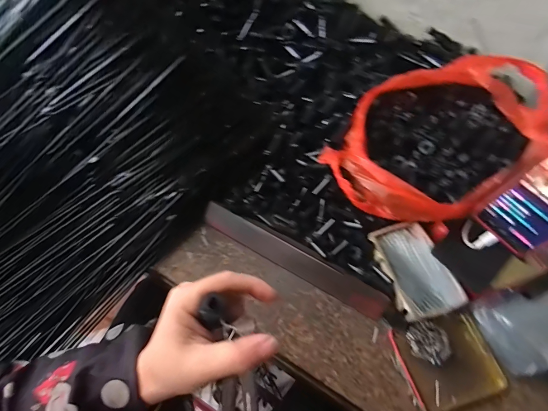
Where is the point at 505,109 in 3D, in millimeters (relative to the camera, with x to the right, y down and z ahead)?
(301, -126, 448)

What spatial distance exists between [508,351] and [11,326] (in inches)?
24.36

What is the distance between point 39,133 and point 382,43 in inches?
24.91

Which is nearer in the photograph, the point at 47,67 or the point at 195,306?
the point at 195,306

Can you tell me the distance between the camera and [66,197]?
41.5 centimetres

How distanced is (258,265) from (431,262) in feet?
0.81

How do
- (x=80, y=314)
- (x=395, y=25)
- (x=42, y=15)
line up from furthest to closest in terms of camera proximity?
(x=395, y=25) → (x=42, y=15) → (x=80, y=314)

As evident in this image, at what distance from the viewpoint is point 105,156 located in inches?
17.24

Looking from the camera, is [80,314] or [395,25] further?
[395,25]

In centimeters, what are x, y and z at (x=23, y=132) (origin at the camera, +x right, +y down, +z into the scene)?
(-34.3, -9.9, 40.5)

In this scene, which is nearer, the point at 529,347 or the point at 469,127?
the point at 529,347

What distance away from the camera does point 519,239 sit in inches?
16.35

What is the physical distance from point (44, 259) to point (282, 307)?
0.32 meters

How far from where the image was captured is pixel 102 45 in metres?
0.47

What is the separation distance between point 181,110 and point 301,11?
0.38m

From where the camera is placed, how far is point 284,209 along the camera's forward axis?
505 millimetres

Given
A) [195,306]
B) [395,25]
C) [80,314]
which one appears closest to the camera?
[195,306]

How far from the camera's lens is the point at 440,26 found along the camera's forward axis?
650 mm

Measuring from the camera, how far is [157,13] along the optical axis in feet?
1.60

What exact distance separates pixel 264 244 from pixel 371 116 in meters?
0.26

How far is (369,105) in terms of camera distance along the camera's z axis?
51.2cm

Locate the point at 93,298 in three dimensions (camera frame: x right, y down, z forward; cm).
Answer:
(-23.8, 12.2, 39.7)

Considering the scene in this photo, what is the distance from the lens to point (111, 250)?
41.2 cm
